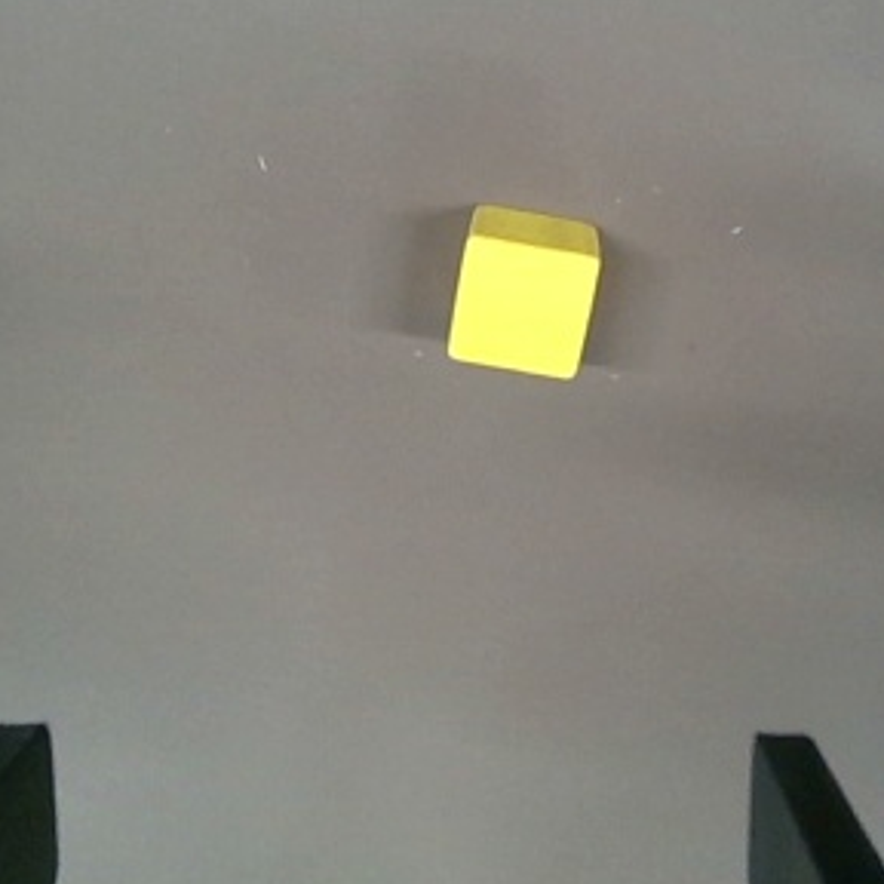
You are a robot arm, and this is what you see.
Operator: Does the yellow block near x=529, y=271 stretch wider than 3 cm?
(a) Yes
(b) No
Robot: a
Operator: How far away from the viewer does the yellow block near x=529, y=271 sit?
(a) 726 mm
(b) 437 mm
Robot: b
